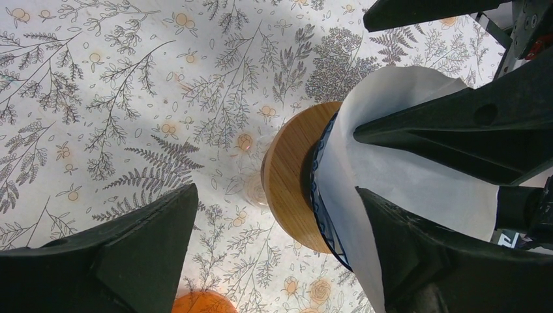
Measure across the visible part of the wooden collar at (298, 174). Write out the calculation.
Real size ≈ 8.1 cm
Endpoints: (294, 238), (303, 111)
Size in pixels = √((303 - 294)² + (238 - 111)²) = 127 px
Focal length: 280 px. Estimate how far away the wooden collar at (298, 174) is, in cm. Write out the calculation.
Distance from the camera = focal length × real size / size in pixels = 280 × 8.1 / 127 = 17.9 cm
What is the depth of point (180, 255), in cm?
12.5
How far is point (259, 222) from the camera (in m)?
0.317
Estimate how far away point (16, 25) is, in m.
0.254
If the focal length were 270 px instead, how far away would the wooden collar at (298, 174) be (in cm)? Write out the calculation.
Distance from the camera = focal length × real size / size in pixels = 270 × 8.1 / 127 = 17.2 cm
